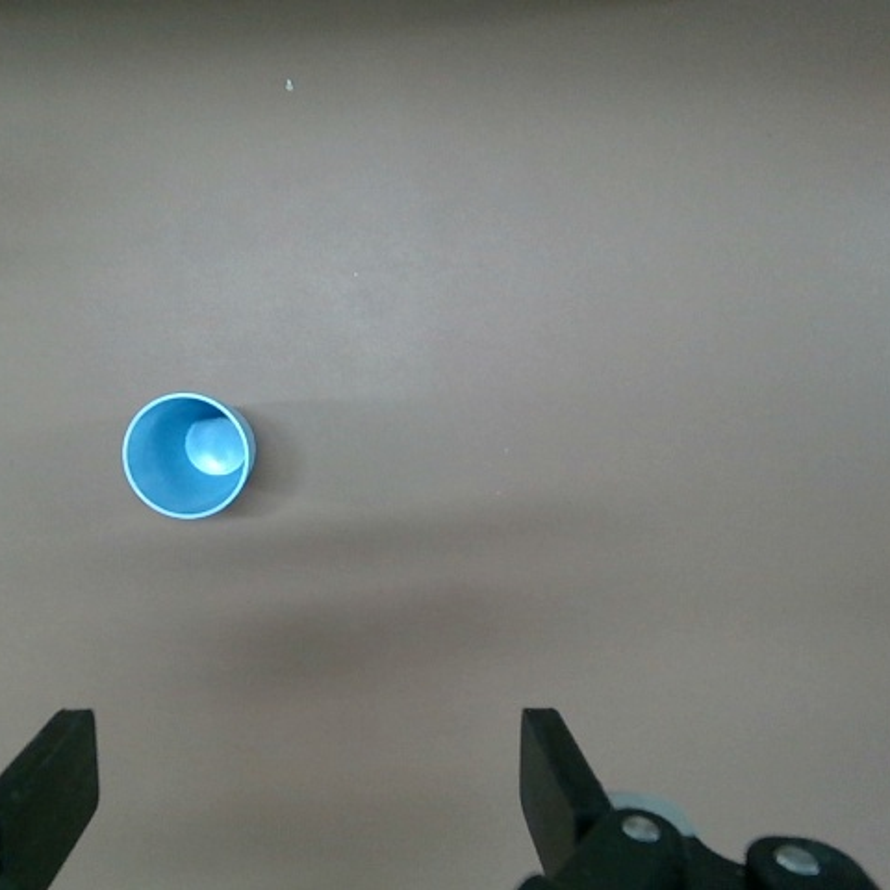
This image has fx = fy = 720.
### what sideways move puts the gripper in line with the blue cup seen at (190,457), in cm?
Something like 11.7 centimetres left.

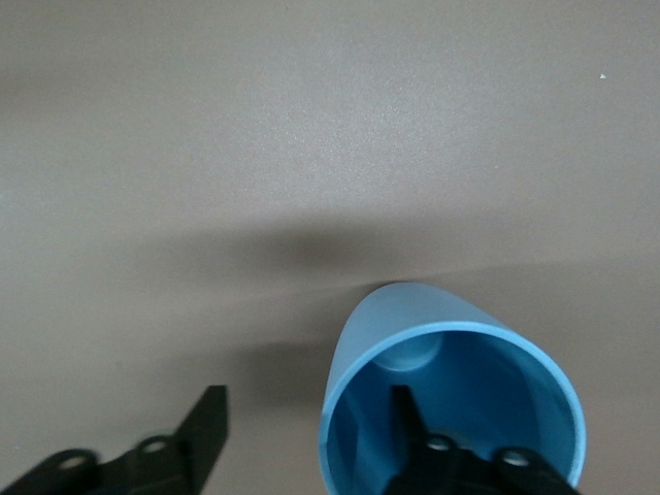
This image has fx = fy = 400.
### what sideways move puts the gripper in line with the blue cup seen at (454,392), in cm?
Something like 7.0 centimetres right.

